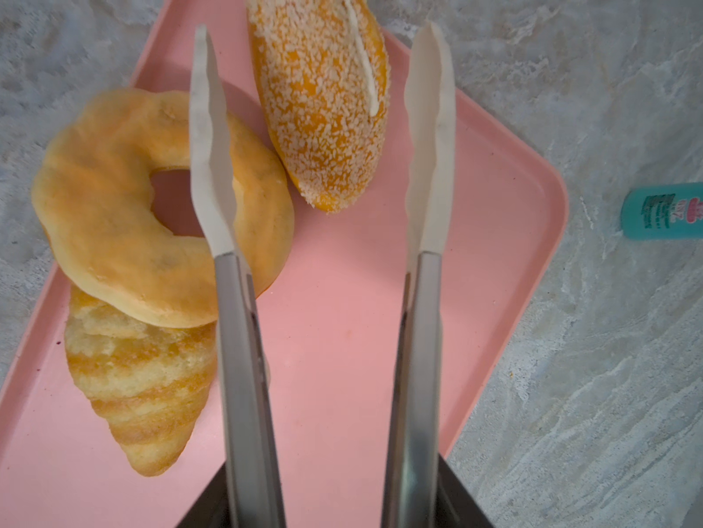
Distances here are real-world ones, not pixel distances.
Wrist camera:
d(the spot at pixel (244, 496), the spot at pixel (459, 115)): 22 centimeters
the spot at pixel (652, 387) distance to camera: 28 centimeters
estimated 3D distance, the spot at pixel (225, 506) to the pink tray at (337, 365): 14 centimeters
